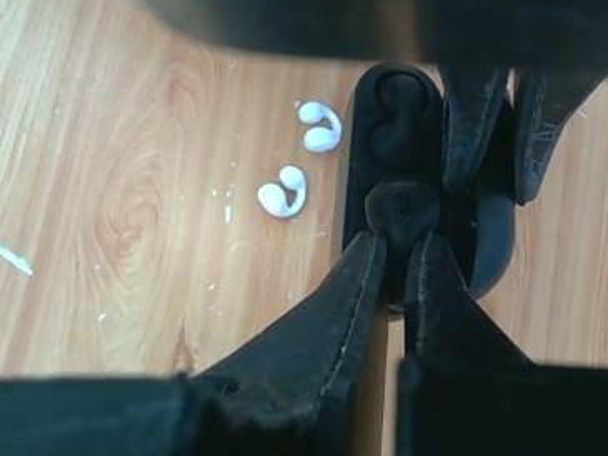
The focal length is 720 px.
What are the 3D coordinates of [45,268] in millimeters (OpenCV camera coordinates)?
(-124, 19, 379)

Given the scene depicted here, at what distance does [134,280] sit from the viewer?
38.3 centimetres

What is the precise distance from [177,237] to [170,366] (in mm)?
65

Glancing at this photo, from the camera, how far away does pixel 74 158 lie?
0.38m

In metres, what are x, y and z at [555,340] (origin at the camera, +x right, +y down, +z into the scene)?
(0.147, 0.066, 0.406)

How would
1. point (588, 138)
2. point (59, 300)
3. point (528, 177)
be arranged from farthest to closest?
point (588, 138) → point (59, 300) → point (528, 177)

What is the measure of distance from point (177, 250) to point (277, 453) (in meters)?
0.34

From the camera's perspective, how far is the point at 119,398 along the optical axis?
36 mm

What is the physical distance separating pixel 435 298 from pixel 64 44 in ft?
1.10

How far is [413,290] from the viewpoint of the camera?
109 millimetres

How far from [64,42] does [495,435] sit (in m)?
0.39

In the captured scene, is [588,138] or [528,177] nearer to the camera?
[528,177]

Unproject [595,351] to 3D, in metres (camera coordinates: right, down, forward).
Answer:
(0.172, 0.074, 0.408)

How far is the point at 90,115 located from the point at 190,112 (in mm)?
49

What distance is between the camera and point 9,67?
38.2 centimetres

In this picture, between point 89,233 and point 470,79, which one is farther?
point 89,233

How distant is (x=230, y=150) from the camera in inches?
15.43

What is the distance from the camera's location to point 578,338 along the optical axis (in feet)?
1.34

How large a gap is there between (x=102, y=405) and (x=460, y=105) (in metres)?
0.10

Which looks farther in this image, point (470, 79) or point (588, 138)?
point (588, 138)

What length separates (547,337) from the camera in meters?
0.41

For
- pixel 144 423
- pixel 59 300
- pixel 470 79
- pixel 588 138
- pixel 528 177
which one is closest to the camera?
pixel 144 423

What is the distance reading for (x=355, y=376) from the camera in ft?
0.26
